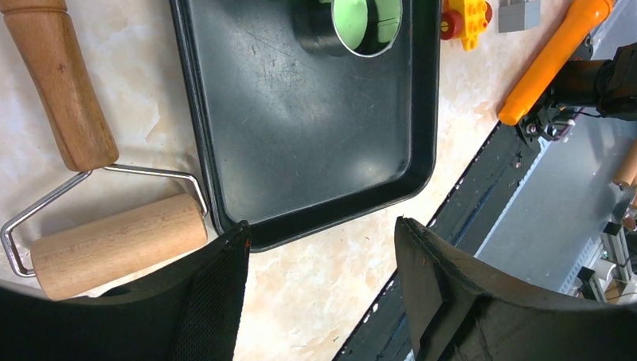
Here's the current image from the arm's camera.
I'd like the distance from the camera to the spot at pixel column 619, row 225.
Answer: about 73.7 cm
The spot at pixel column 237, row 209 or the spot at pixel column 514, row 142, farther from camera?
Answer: the spot at pixel column 514, row 142
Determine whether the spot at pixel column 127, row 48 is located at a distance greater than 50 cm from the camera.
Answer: no
